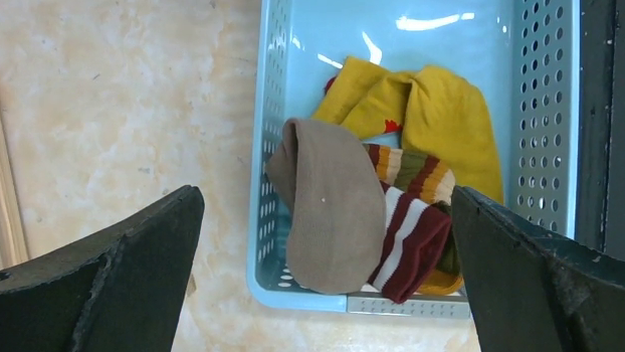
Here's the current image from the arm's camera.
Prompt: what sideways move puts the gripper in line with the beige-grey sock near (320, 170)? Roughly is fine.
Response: 3mm to the left

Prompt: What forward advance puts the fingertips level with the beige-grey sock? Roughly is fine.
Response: ~76mm

